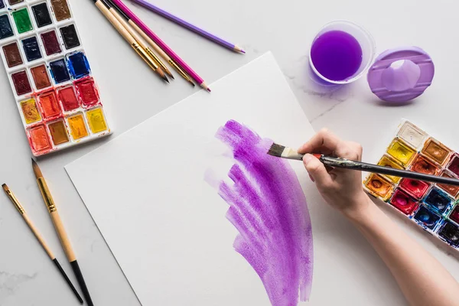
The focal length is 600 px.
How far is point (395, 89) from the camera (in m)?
0.688
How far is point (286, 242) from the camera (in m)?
0.695
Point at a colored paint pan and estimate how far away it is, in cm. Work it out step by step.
Position in the image: (39, 139)
Edge pixels: (35, 126), (42, 151)
Apparent span = sqrt((42 - 35)**2 + (151 - 126)**2) = 26 px
Physical span ~ 3.0 cm
Depth = focal length * physical span / apparent span = 600 * 3.0 / 26 = 69.2 cm
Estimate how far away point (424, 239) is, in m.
0.699
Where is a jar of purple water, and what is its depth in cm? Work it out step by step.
Position in the image: (341, 53)
Edge pixels: (314, 76), (367, 31)
Apparent span = sqrt((367 - 314)**2 + (76 - 31)**2) = 70 px
Physical span ~ 7.9 cm
Depth = focal length * physical span / apparent span = 600 * 7.9 / 70 = 67.7 cm
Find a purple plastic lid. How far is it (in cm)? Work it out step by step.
Position in the image: (401, 74)
Edge pixels: (369, 85), (433, 63)
Apparent span = sqrt((433 - 369)**2 + (85 - 63)**2) = 68 px
Physical span ~ 7.6 cm
Depth = focal length * physical span / apparent span = 600 * 7.6 / 68 = 67.1 cm
